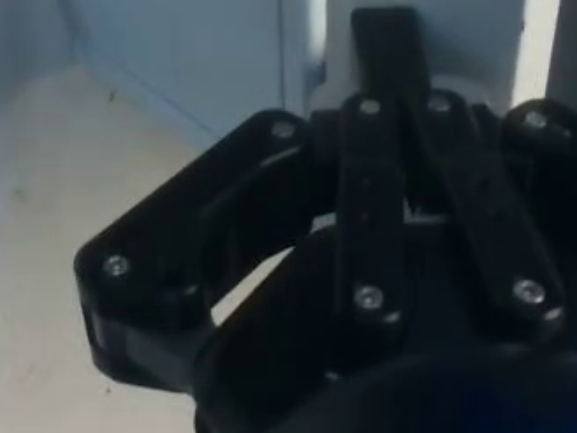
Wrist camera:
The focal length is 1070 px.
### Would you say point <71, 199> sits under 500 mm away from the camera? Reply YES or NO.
NO

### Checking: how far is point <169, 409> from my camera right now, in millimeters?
roughly 763 mm

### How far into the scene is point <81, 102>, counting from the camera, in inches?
roughly 22.8 in

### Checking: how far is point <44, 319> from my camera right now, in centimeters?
roughly 64.0 cm

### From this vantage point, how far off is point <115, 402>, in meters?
roughly 0.720 m

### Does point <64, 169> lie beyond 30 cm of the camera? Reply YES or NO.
YES

